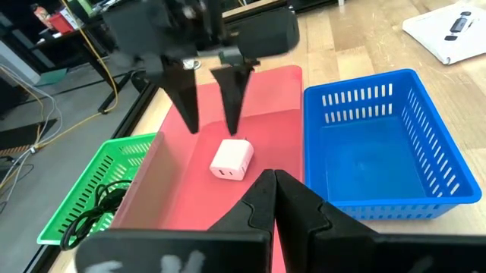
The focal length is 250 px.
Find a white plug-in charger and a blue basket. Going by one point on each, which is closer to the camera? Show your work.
White plug-in charger: pixel (231, 160), depth ≈ 29.3 cm
Blue basket: pixel (425, 129), depth ≈ 22.5 cm
Compare the depths: 22.5 < 29.3
Closer: blue basket
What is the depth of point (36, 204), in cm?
190.2
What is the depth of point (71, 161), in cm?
215.9
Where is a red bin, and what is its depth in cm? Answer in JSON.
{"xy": [163, 182], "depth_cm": 31.3}
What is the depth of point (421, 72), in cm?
32.5
